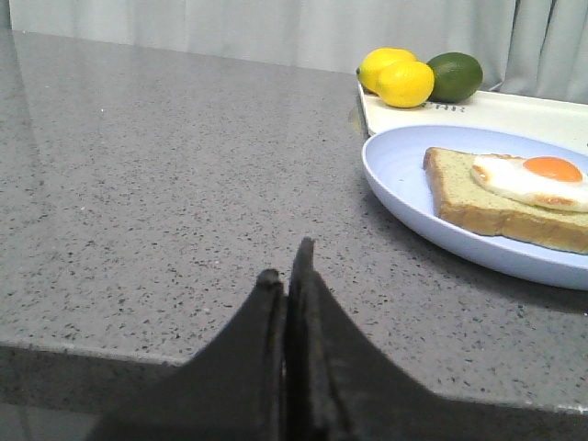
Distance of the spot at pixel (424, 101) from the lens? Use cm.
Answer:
57.2 centimetres or so.
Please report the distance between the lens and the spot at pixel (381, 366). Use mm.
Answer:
Estimated at 75 millimetres.
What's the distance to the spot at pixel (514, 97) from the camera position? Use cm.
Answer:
The depth is 65.8 centimetres.
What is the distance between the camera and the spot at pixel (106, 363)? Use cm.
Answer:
That's 18.6 centimetres.
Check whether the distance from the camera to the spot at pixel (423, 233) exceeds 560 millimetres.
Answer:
No.
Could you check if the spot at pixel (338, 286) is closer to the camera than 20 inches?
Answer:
Yes.
